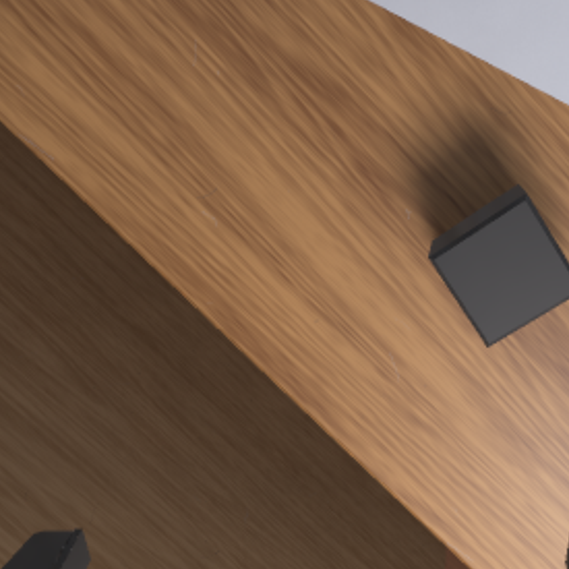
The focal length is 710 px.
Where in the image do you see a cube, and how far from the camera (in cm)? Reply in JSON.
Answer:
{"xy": [503, 265], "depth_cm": 19.1}

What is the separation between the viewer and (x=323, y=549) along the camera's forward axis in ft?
1.545

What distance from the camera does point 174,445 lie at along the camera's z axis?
0.446 meters

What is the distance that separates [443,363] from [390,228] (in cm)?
4.8

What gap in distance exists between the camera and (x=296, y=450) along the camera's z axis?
54.8 cm

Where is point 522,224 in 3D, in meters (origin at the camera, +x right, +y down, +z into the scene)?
(0.063, -0.016, 0.187)

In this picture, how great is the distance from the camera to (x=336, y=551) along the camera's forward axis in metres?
0.479

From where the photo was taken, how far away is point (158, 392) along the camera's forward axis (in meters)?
0.478

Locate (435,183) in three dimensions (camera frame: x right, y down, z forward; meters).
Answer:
(0.047, -0.031, 0.221)

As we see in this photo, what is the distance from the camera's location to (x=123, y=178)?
24.4cm

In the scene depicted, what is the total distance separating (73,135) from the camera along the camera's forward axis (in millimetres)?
245

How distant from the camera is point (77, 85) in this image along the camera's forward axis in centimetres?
24.1
